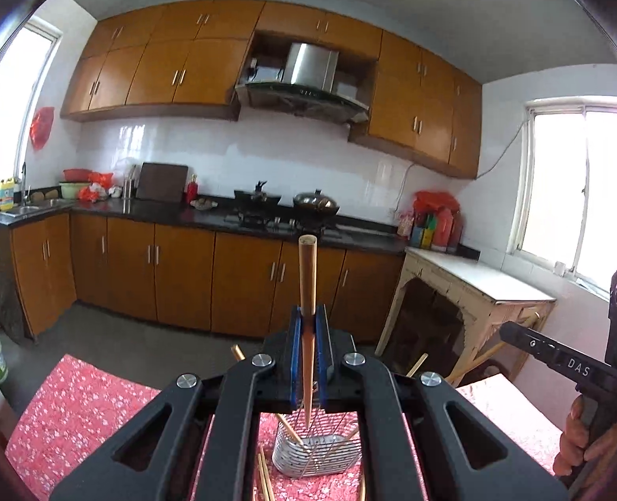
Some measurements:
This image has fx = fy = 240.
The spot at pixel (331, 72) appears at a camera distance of 135.0 cm.
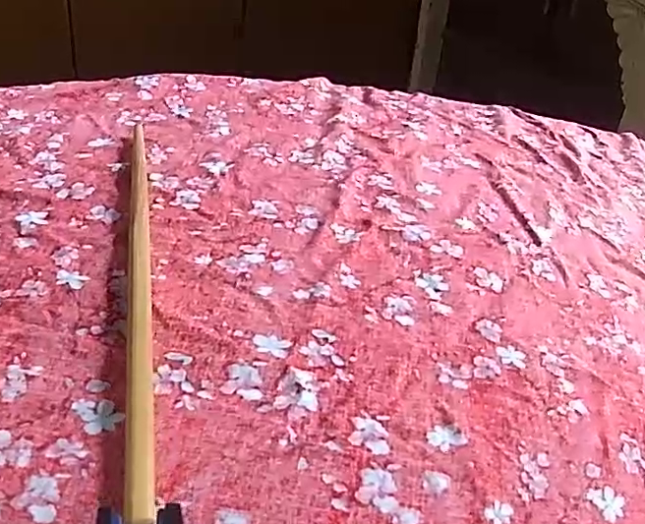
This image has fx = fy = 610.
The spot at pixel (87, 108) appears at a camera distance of 26.9 cm.
